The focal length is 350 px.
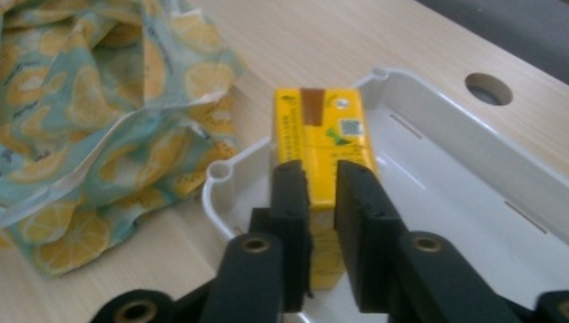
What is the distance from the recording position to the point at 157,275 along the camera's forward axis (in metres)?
0.214

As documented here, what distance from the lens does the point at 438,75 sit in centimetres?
36.8

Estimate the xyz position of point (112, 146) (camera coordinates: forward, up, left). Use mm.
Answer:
(182, 8, 90)

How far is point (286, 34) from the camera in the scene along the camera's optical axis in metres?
0.381

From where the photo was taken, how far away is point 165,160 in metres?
0.204

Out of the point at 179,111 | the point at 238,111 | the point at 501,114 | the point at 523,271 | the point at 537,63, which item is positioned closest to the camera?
the point at 179,111

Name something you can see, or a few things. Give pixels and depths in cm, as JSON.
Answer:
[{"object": "tray", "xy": [509, 181], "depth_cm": 27.3}, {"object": "bag", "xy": [69, 93], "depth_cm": 23.4}, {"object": "carton", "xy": [320, 123], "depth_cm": 15.3}]

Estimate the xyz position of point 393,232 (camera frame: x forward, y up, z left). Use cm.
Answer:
(7.6, -1.6, -2.4)

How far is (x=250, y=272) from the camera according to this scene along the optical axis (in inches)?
2.48

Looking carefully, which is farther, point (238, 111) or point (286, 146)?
point (238, 111)

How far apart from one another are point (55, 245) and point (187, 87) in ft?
0.412

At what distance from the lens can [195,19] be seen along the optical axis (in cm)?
24.5

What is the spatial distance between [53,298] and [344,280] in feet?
0.574

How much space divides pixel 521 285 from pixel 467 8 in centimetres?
209.5

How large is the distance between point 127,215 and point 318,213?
14.7cm

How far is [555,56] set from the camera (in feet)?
5.667

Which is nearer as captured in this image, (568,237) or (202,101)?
(202,101)

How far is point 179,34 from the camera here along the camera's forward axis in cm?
24.1
